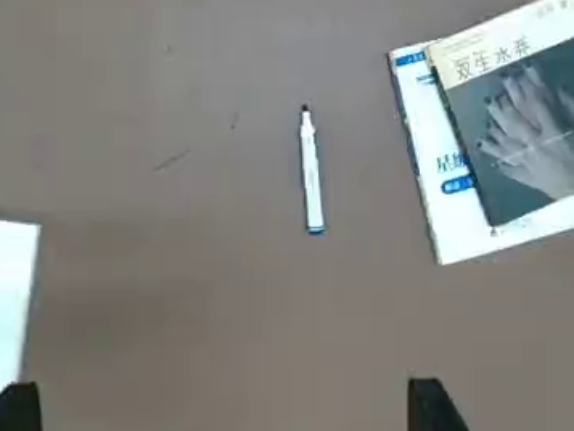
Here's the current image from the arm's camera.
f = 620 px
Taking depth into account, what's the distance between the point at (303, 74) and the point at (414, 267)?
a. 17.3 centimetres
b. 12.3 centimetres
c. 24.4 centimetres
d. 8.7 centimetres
c
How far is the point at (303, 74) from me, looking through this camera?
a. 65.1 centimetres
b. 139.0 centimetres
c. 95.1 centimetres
a
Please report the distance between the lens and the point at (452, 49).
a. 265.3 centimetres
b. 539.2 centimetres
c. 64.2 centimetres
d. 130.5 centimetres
c
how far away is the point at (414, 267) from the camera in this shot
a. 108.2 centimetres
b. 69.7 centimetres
b
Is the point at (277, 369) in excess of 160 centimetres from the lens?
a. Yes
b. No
b
